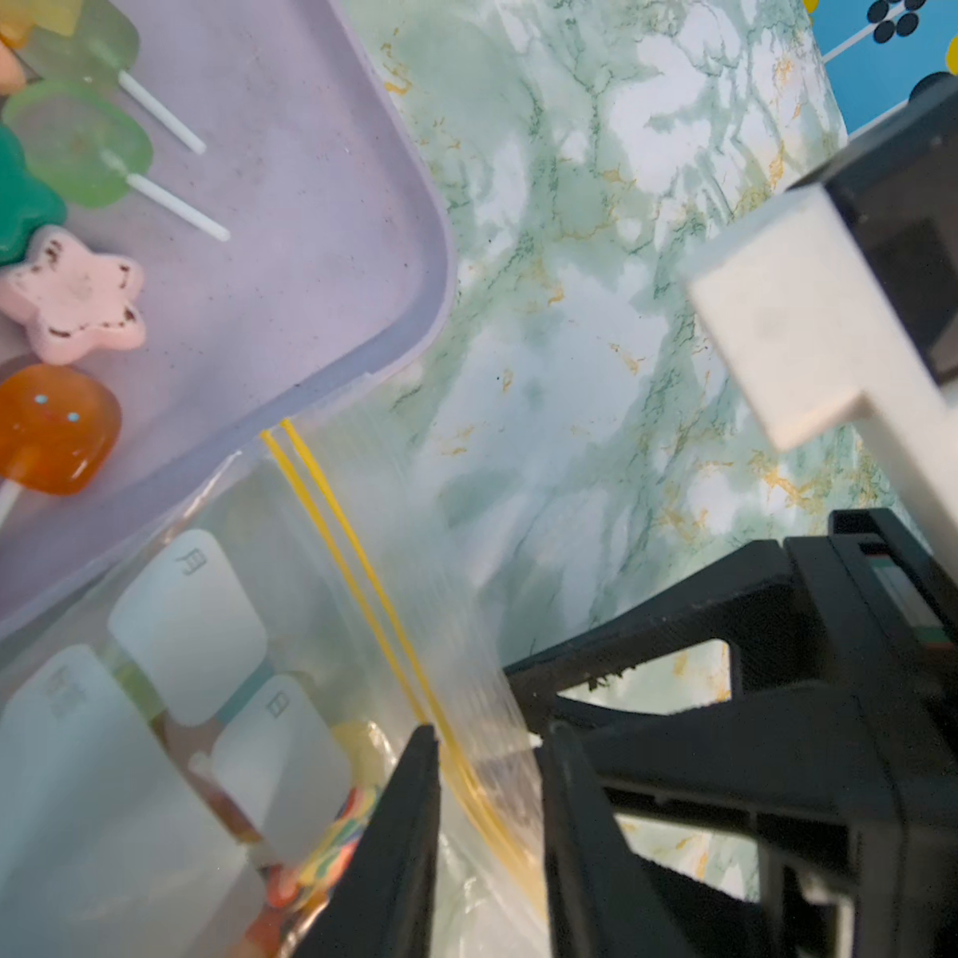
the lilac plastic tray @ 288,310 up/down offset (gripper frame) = up by 57 mm
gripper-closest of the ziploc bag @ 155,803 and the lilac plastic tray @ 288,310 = the ziploc bag
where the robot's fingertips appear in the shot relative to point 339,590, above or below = below
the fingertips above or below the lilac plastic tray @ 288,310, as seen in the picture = below
